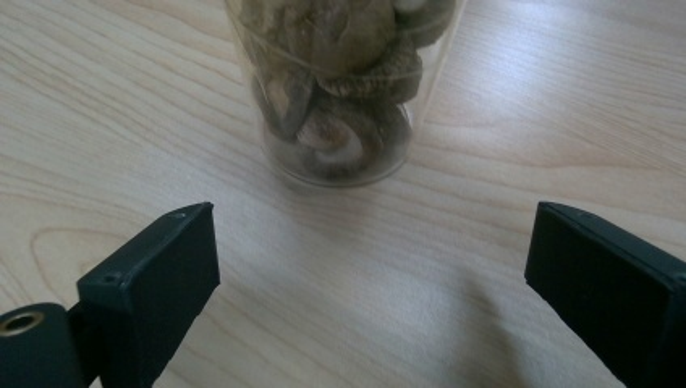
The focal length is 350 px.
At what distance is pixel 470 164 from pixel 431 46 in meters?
0.06

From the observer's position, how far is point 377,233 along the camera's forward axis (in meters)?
0.12

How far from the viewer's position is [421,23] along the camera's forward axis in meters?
0.09

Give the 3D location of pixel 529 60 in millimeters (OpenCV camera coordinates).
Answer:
(91, -64, 169)

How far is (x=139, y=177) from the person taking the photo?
0.13 m

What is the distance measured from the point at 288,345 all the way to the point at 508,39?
17.5cm

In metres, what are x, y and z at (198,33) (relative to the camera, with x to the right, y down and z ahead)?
(-0.070, -0.078, 0.169)

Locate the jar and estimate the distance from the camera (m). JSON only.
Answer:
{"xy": [340, 89], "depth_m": 0.093}

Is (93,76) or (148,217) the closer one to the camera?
(148,217)

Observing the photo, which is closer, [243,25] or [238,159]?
[243,25]

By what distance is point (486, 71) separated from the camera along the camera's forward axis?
0.16 metres

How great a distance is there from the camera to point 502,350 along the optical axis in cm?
10.3

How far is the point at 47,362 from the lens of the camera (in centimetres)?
4.8

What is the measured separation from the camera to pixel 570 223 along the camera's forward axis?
0.07 meters

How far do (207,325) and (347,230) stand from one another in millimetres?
52

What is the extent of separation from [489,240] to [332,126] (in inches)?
2.59

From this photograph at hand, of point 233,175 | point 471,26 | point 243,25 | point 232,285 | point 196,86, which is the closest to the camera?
point 243,25

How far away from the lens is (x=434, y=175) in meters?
0.13
